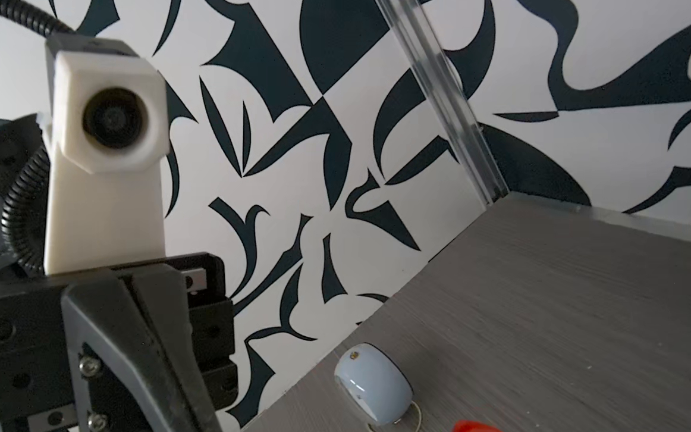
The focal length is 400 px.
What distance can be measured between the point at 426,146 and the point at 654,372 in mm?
414

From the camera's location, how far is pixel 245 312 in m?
0.653

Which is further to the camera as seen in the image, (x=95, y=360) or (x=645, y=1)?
(x=645, y=1)

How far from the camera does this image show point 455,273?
2.099 ft

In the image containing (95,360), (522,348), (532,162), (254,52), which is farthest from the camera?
(532,162)

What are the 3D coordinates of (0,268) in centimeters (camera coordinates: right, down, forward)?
(-18.1, 2.4, 17.3)

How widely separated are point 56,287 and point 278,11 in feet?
1.790

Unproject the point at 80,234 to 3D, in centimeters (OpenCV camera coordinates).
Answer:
(-10.1, 0.5, 13.4)

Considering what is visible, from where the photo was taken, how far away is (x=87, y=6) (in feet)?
1.576

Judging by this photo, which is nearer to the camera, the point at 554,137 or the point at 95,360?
the point at 95,360

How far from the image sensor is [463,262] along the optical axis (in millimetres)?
649

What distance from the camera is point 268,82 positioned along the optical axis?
0.598 metres

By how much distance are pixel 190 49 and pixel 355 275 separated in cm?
42.7

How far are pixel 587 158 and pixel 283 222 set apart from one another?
39.6cm

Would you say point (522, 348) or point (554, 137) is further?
point (554, 137)

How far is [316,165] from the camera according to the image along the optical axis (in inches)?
25.76

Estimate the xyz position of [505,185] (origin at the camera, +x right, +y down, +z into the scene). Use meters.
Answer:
(0.248, -0.039, 0.755)

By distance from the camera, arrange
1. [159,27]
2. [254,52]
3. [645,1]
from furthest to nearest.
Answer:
[254,52]
[159,27]
[645,1]

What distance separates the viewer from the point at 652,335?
441 millimetres

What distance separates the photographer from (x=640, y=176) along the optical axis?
0.554 m

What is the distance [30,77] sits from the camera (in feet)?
1.512

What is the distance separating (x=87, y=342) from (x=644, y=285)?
528mm

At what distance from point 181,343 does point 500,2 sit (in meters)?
0.542
